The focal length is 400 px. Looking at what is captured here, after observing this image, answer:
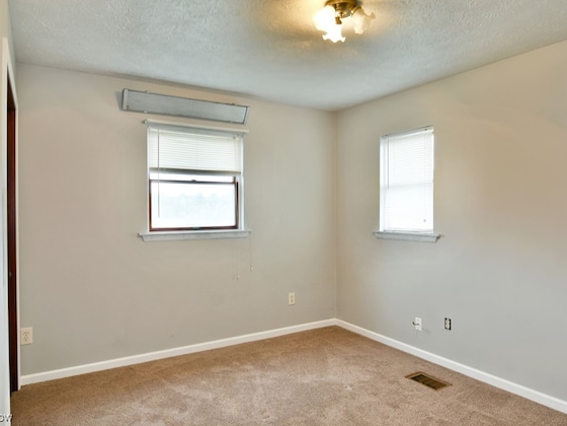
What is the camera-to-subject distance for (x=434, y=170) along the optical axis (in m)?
3.43

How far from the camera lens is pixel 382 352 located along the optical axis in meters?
3.67

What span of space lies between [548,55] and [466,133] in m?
0.73

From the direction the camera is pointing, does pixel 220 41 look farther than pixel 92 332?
No

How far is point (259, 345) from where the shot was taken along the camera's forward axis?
3867mm

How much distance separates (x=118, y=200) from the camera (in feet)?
10.9

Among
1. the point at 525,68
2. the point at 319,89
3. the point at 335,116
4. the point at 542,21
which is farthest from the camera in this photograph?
the point at 335,116

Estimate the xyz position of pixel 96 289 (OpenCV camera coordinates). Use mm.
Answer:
(-1516, 620, 3229)

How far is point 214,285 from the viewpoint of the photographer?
3779mm

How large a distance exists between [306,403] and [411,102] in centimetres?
265

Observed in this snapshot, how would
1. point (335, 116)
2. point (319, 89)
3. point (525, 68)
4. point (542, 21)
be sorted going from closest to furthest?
1. point (542, 21)
2. point (525, 68)
3. point (319, 89)
4. point (335, 116)

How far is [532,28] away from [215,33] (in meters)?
1.93

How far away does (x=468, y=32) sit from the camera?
2.48 meters

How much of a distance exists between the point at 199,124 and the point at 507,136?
99.5 inches

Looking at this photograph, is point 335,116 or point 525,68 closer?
point 525,68

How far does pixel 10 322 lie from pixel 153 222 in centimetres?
126

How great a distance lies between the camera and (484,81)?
9.99ft

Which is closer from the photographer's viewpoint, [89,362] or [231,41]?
[231,41]

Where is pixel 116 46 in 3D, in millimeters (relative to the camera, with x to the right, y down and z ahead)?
(-1115, -1114, 2662)

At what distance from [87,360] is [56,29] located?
2430 millimetres

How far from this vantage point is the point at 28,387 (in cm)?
290

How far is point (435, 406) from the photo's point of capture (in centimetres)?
268

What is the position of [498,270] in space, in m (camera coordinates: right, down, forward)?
(1.60, 0.42, 2.98)
